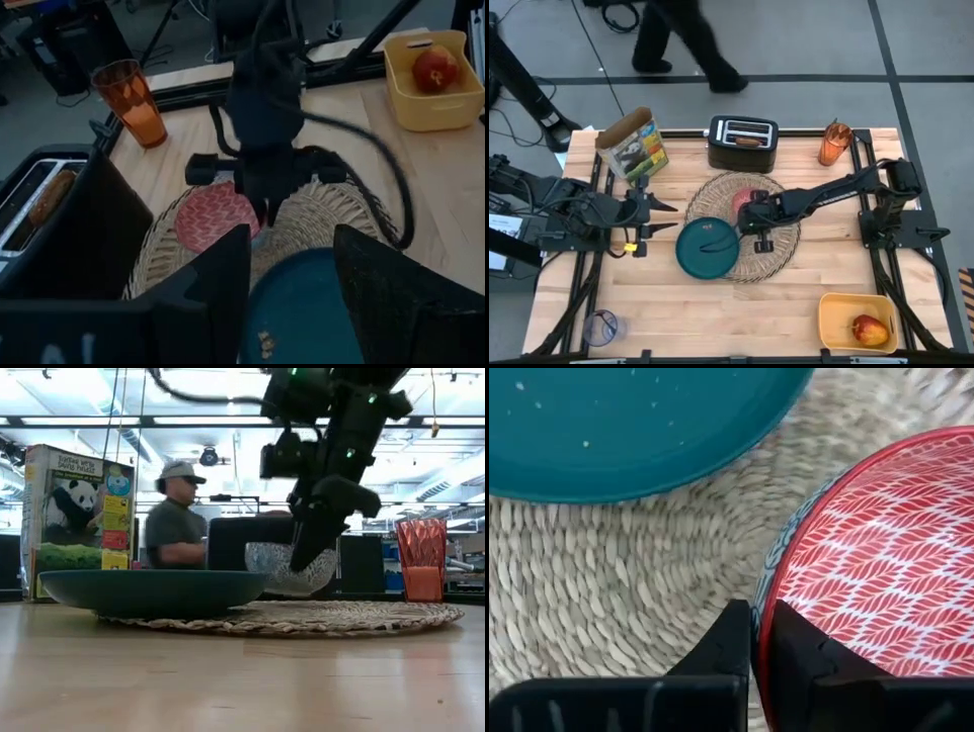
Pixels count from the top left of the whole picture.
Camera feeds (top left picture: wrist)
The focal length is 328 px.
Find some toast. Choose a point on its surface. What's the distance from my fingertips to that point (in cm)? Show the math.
Where the fingertips would meet: pixel (298, 242), depth ≈ 11.0 cm
Toast: pixel (49, 197), depth ≈ 37.3 cm
Ahead = object depth - fingertip depth = 37.3 - 11.0 = 26.3 cm
Right of the fingertips ≈ -26.2 cm
Down from the fingertips ≈ -0.4 cm
Total distance = √(ahead² + right² + down²) = √(26.3² + (-26.2)² + (-0.4)²) = 37.1 cm
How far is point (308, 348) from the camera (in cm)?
35.9
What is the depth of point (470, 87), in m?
0.55
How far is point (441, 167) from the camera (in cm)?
50.4
